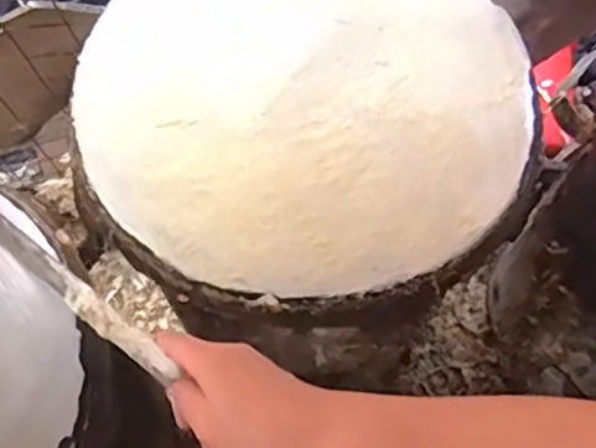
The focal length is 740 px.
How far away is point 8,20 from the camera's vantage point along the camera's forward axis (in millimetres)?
848

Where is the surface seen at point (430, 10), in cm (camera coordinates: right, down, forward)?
(11.5, -18.6, 64.2)

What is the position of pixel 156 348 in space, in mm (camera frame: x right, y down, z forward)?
(-95, 83, 496)

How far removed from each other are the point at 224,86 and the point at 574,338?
1.505 feet

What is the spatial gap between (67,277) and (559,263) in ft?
1.63

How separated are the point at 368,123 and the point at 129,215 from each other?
20.3 cm

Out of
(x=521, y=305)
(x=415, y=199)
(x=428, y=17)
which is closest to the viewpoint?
(x=415, y=199)

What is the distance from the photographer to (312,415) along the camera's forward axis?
428 mm

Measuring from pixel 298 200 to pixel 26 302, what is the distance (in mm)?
215

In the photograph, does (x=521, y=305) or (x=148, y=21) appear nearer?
(x=148, y=21)

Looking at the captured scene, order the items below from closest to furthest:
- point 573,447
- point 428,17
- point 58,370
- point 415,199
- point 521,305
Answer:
1. point 573,447
2. point 58,370
3. point 415,199
4. point 428,17
5. point 521,305

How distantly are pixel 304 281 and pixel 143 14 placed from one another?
279mm

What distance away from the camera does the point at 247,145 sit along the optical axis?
583 mm

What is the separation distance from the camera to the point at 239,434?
0.43 metres

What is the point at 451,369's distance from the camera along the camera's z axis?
3.344 ft

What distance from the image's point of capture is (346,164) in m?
0.58

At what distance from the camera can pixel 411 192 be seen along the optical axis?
0.58 m

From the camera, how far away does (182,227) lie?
22.13 inches

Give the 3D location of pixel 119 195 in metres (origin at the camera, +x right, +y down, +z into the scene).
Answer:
(-0.139, -0.023, 0.570)

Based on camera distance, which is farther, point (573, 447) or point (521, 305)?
point (521, 305)

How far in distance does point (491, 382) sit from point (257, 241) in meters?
0.58

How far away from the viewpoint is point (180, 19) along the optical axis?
2.047ft
